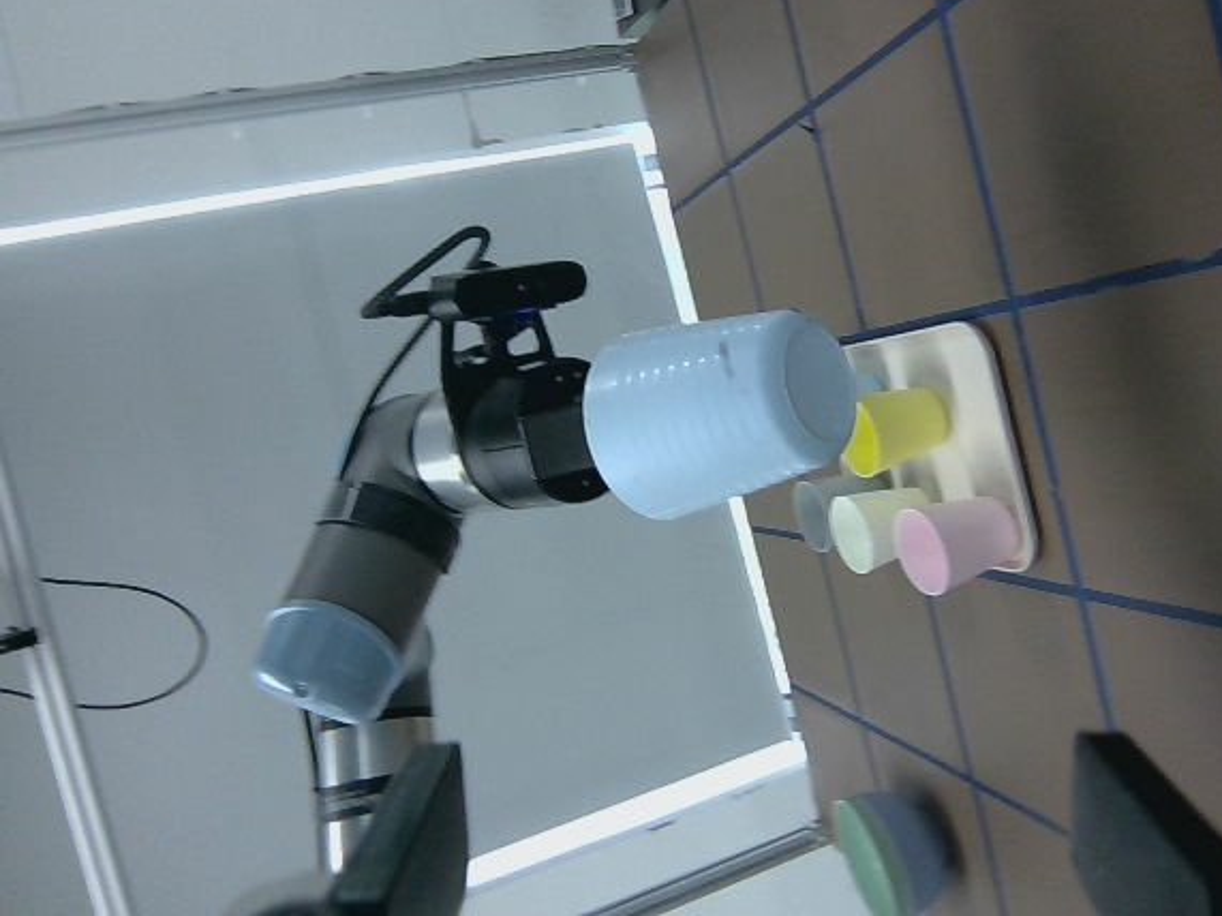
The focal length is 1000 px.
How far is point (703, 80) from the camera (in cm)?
124.6
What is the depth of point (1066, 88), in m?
0.685
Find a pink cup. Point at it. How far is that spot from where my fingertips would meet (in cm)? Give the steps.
Where the fingertips would meet: at (762, 760), depth ~ 16.0 cm
Pink cup: at (949, 542), depth ~ 82.3 cm
Ahead = object depth - fingertip depth = 82.3 - 16.0 = 66.3 cm
Right of the fingertips ~ 20.3 cm
Down from the fingertips ~ 5.8 cm
Distance = sqrt(ahead**2 + right**2 + down**2) = sqrt(66.3**2 + 20.3**2 + 5.8**2) = 69.6 cm
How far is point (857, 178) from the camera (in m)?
0.966
